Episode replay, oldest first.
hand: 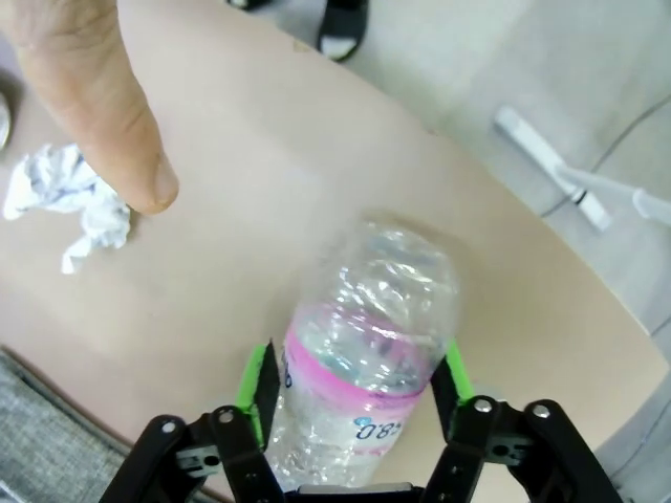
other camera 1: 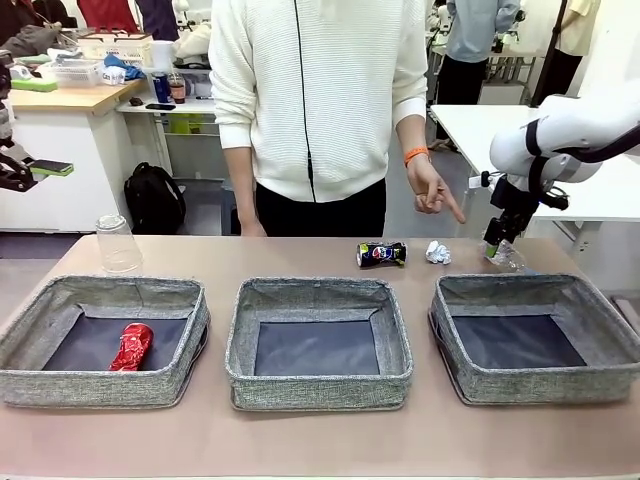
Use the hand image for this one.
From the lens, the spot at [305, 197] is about fifteen centimetres away.
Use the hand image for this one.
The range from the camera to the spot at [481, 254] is fifteen centimetres.
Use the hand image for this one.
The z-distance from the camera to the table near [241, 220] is sixteen centimetres.
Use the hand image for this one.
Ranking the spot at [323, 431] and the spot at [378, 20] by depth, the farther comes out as the spot at [378, 20].
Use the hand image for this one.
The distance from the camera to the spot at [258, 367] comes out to thirteen centimetres.
